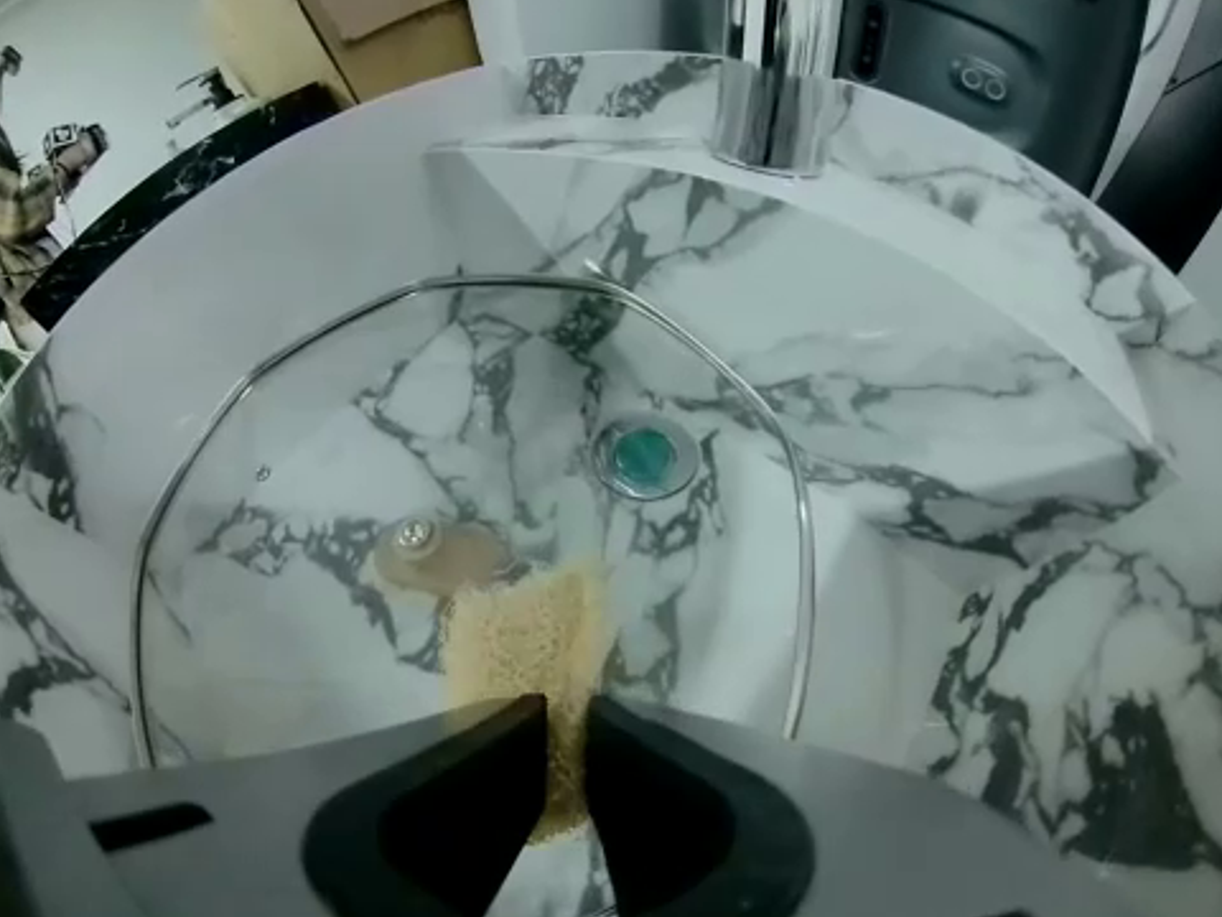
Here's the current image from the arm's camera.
What's the actual width across the drain at (647, 457)? Tell me briefly. Answer: About 5.8 centimetres.
